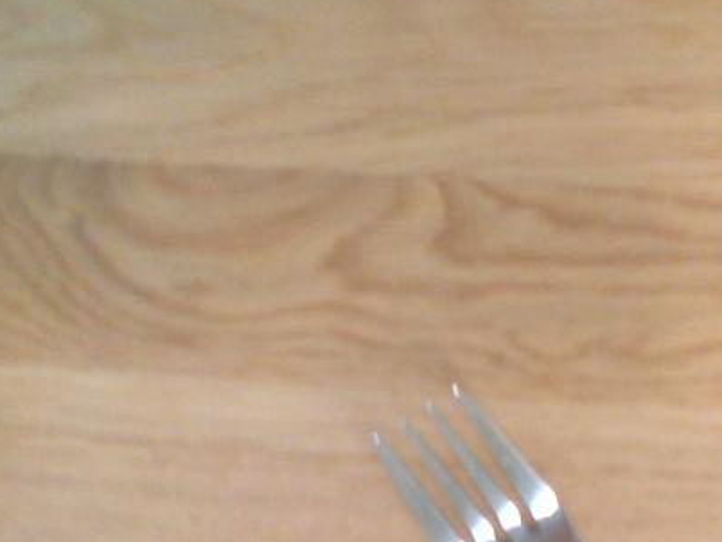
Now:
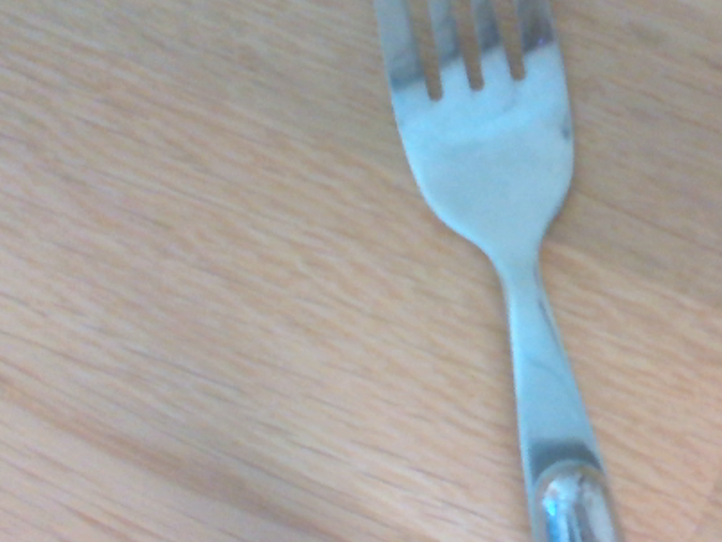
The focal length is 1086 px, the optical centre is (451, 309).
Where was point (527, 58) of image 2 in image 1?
[535, 513]
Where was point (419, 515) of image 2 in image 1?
out of view
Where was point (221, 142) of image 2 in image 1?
out of view
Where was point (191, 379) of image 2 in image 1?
out of view
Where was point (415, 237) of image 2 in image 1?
out of view
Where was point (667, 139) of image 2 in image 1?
[656, 535]
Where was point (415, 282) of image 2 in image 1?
out of view
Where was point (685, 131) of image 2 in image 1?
[667, 526]
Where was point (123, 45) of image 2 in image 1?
out of view
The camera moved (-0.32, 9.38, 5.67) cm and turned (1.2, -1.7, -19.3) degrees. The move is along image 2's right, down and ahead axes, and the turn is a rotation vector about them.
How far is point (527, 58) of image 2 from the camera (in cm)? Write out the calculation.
Match in image 1: (535, 513)
Lens distortion: small
Corrected for the turn = (535, 513) rotated by (-1.2, 1.7, 19.3) degrees = (491, 558)
Shift in y = 558 - 58 = 500 px
Pixels from centre = 558 - 309 = 249 px
Depth = (focal length * move down - pixels from centre * move ahead) / shift = (1086 * 9.38 - 249 * 5.67) / 500 = (10186.68 - 1411.83) / 500 = 8774.85 / 500 = 17.5 cm
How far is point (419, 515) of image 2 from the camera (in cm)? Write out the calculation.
Match in image 1: out of view, so can't triangulate
Estimated depth: about 17.4 cm
